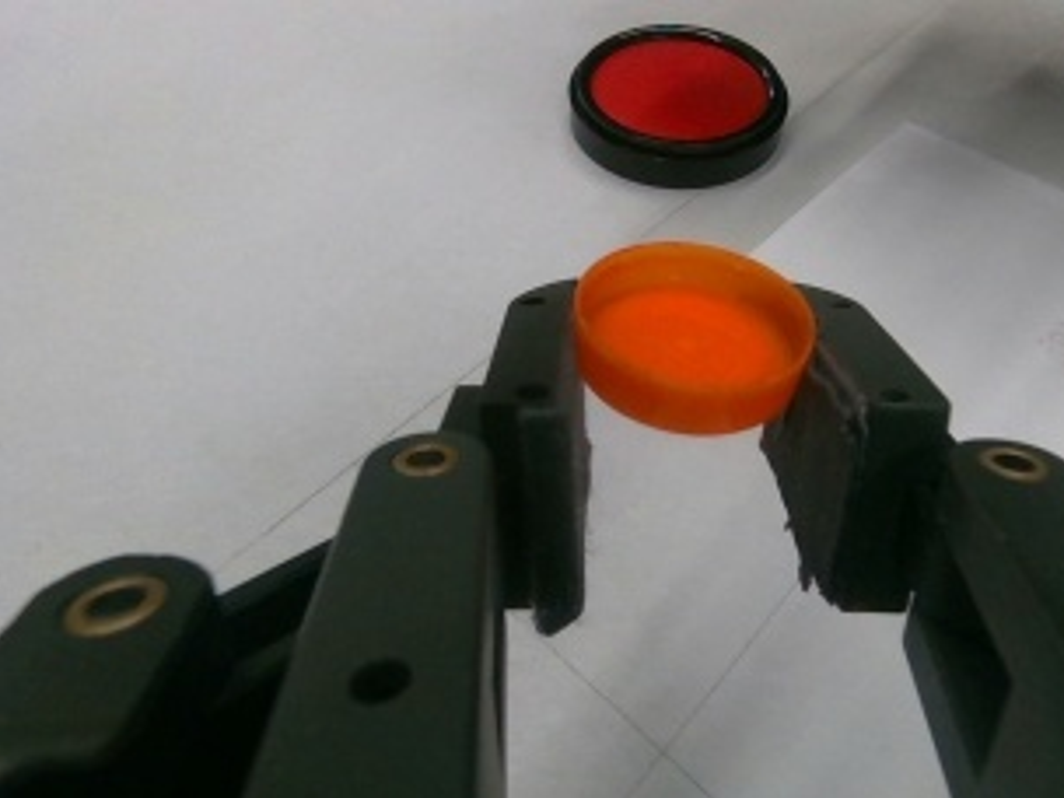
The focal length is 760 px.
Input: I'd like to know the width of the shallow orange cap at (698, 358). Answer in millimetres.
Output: 32 millimetres
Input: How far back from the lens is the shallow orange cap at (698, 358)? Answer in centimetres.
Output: 10.5 centimetres
